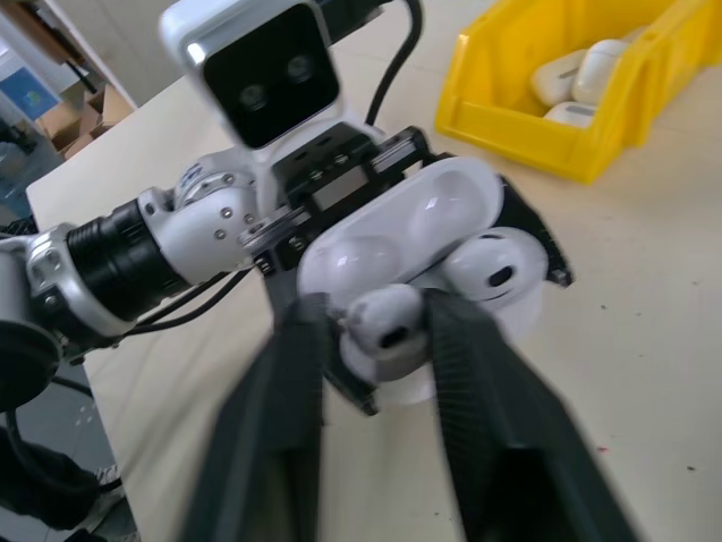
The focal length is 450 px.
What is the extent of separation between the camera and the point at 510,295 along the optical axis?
114 mm

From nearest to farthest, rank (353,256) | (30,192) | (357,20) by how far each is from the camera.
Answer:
(353,256)
(357,20)
(30,192)

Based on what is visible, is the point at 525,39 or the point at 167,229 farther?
the point at 525,39

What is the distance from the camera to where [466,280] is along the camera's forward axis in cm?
11.0

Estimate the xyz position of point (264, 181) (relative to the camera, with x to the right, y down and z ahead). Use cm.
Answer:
(-3.8, -3.5, 17.6)

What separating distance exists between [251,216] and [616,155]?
24.3 cm

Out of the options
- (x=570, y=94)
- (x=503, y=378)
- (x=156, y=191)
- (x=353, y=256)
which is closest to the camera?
(x=503, y=378)

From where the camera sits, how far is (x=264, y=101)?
0.485 feet

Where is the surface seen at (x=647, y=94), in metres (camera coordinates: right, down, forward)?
(0.169, -0.104, 0.264)

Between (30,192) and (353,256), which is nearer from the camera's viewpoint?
(353,256)

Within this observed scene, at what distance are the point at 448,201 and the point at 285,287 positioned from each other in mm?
71

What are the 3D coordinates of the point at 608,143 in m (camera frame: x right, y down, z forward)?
(0.148, -0.077, 0.269)

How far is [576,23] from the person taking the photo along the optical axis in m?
0.367

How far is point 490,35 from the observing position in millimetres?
322

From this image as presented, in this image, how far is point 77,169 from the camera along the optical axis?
690 mm

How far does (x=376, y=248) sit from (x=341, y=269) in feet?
0.033

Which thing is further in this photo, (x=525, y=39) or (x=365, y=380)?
(x=525, y=39)

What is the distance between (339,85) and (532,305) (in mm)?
101

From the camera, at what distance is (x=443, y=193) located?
11.3cm

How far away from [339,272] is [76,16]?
128.2cm

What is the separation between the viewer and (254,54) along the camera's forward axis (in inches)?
5.32

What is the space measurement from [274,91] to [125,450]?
0.987ft

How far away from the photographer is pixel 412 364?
10.6 centimetres
